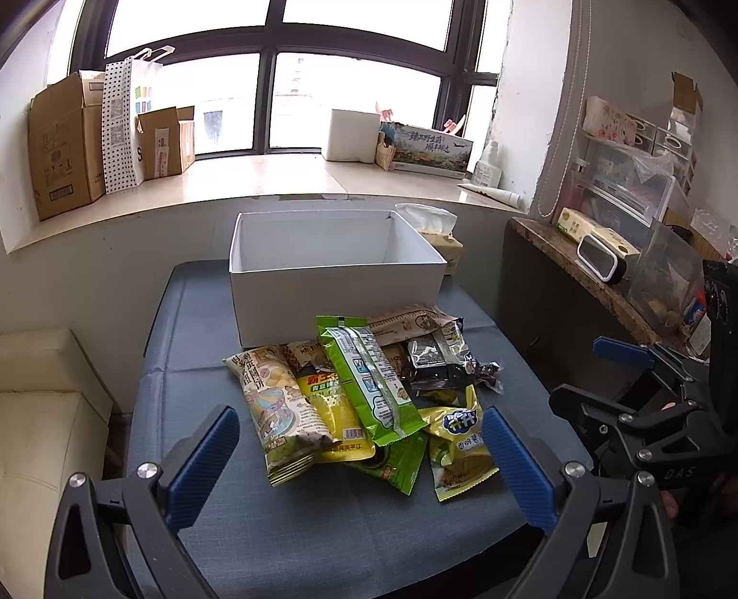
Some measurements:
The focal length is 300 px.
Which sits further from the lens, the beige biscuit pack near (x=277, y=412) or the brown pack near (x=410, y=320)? The brown pack, it's more distant.
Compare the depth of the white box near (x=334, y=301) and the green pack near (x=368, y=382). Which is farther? It would be the white box.
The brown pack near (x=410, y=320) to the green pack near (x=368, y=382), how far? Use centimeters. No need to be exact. Somewhere around 12 cm.
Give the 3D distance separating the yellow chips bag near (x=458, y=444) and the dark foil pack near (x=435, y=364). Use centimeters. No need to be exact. Around 11 cm.
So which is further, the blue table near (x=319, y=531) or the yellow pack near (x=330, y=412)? The yellow pack sits farther back.
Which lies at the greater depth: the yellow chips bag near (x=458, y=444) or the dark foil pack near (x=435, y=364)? The dark foil pack, I'd say.
